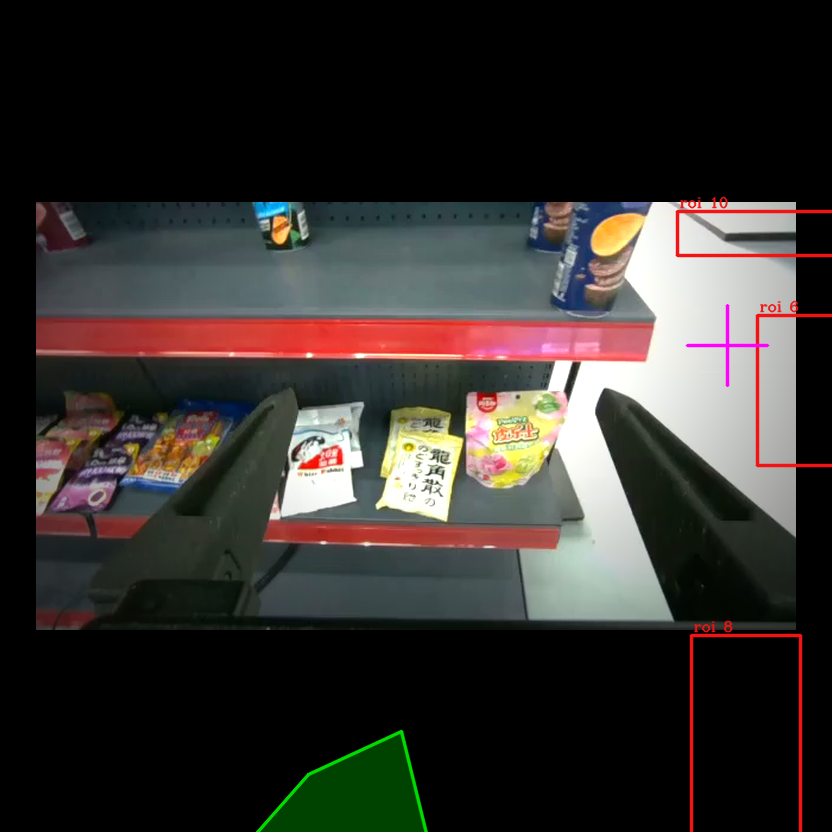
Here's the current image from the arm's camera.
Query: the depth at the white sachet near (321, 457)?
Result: 29.6 inches
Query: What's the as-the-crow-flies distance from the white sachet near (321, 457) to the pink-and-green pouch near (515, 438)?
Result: 14.3 inches
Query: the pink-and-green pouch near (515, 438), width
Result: 6.5 inches
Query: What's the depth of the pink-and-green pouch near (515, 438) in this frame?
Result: 27.1 inches
